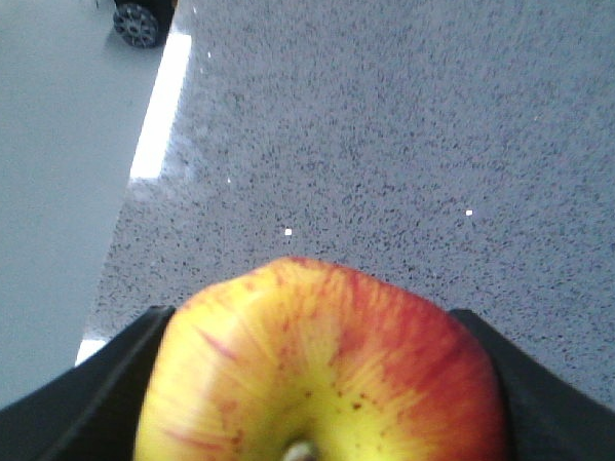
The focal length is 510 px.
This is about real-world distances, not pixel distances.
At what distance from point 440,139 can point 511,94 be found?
0.09m

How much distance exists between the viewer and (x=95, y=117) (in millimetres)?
1626

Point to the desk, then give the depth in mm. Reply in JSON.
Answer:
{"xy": [397, 142], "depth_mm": 420}

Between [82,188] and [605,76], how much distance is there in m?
1.38

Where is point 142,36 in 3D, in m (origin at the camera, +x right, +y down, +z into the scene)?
(-0.572, -0.674, 1.759)

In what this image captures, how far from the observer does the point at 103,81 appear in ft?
5.62

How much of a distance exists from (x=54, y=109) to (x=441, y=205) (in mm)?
1605

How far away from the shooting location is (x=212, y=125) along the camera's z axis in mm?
435

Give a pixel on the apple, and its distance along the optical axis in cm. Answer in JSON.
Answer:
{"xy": [323, 358], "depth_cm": 8.4}

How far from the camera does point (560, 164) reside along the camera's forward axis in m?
0.40

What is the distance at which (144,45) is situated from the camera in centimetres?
178.5

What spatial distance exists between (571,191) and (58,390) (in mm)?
396

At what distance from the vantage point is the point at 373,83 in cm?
45.8

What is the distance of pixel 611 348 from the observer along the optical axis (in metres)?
0.33

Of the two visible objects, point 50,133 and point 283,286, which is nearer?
point 283,286

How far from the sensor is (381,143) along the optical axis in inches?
16.54

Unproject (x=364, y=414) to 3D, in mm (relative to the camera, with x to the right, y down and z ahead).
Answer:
(9, 29, 81)

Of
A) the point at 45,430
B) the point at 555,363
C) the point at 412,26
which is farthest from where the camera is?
the point at 412,26

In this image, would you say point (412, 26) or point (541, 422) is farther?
point (412, 26)
